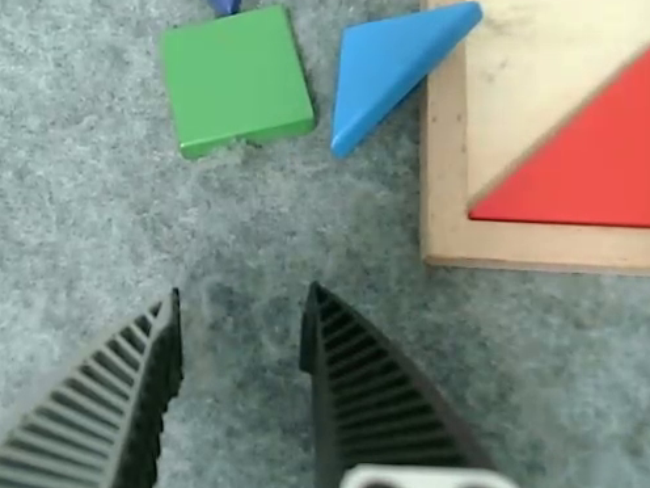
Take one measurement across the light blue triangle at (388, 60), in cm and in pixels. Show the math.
Actual span ~ 2.3 cm
Opposite edges: (354, 25), (415, 87)
Span in pixels = sqrt((415 - 354)**2 + (87 - 25)**2) = 87 px
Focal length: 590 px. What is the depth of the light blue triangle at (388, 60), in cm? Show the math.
Depth = focal length * actual span / span in pixels = 590 * 2.3 / 87 = 15.6 cm
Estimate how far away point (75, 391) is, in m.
0.099
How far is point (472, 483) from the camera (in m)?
0.075
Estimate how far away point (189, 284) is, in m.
0.154
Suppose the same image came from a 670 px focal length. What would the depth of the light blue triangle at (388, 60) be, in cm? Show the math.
Depth = focal length * actual span / span in pixels = 670 * 2.3 / 87 = 17.7 cm
